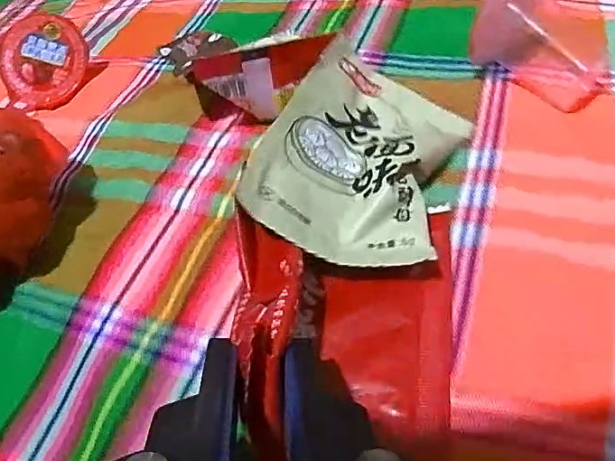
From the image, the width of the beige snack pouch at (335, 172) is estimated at 5.1 centimeters.
